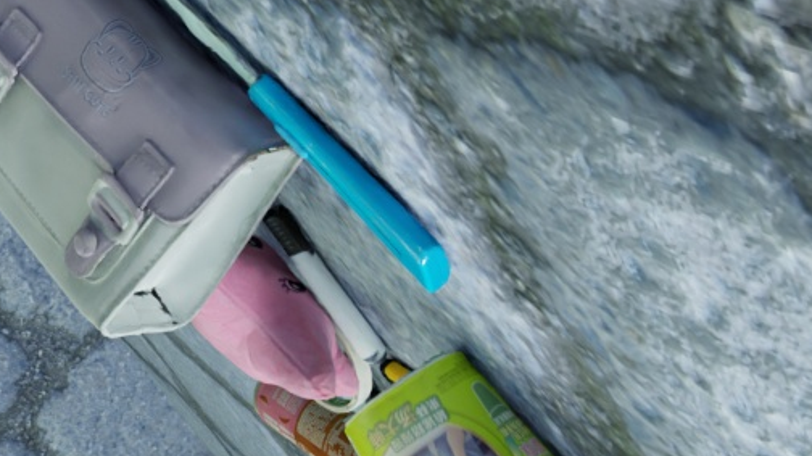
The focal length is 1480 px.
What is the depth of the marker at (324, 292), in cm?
97.0
